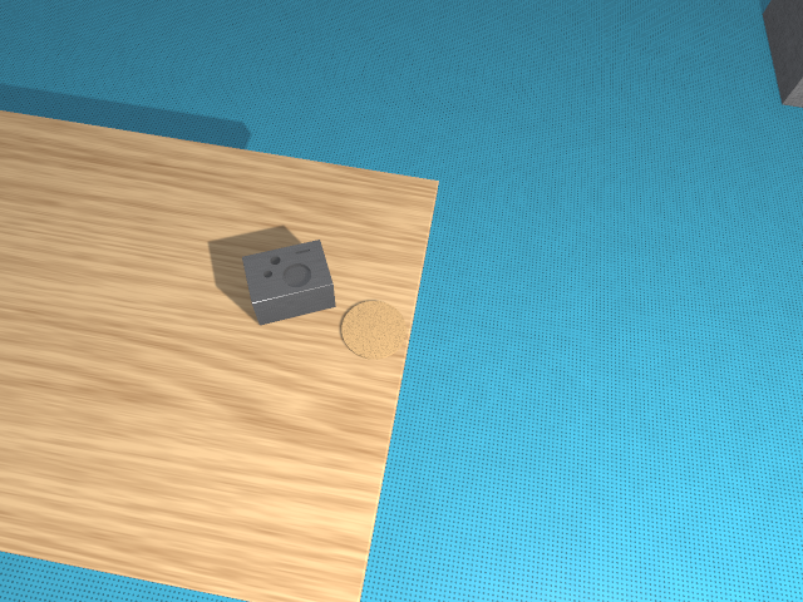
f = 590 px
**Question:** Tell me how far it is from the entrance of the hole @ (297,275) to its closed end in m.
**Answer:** approx. 0.008 metres

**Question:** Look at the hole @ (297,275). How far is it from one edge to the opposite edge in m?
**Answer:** approx. 0.037 metres

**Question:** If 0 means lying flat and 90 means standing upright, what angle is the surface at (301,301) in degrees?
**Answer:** approx. 90 deg

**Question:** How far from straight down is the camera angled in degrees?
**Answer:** approx. 30 deg

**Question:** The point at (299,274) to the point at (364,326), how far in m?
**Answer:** approx. 0.111 metres

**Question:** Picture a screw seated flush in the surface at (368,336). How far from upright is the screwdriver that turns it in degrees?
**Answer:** approx. 0 deg

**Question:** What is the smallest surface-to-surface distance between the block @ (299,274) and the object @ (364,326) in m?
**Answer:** approx. 0.020 metres

